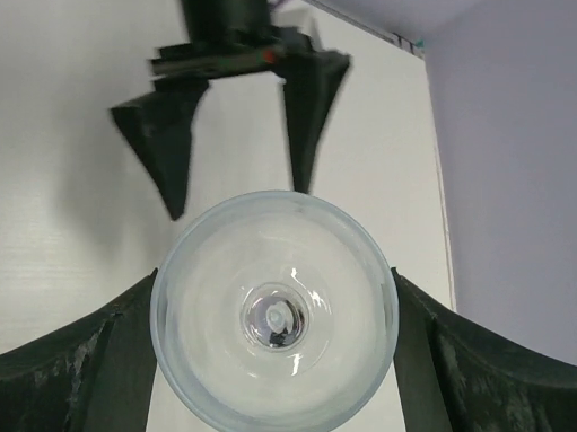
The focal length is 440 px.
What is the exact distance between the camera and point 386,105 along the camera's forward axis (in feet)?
2.191

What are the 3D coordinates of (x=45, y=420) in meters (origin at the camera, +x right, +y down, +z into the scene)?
(-0.041, 0.035, 0.074)

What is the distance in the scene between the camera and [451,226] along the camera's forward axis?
27.25 inches

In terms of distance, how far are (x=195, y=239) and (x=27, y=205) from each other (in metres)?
0.289

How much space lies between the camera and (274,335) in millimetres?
132

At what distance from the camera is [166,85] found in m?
0.288

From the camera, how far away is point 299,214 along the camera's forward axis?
0.444ft

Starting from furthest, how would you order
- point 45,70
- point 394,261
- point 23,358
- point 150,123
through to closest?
1. point 394,261
2. point 45,70
3. point 150,123
4. point 23,358

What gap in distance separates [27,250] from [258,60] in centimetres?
24.1

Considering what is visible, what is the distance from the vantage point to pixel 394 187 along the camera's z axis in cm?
63.9

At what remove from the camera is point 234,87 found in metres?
0.502

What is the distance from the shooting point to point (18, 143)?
36.0cm

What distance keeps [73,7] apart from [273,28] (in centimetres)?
25.8

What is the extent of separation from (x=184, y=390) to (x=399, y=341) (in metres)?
0.063

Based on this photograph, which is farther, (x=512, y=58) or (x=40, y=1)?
(x=512, y=58)

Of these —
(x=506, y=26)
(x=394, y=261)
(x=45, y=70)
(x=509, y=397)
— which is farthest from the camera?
(x=506, y=26)

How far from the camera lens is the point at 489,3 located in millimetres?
687

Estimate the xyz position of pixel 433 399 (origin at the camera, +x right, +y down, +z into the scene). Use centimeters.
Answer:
(3.3, 4.2, 9.8)

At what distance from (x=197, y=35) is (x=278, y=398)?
0.706ft

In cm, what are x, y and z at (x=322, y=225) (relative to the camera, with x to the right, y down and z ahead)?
(1.0, 0.3, 13.5)

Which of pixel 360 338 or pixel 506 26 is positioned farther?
pixel 506 26

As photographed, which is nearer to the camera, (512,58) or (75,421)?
(75,421)

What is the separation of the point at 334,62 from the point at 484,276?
0.484m
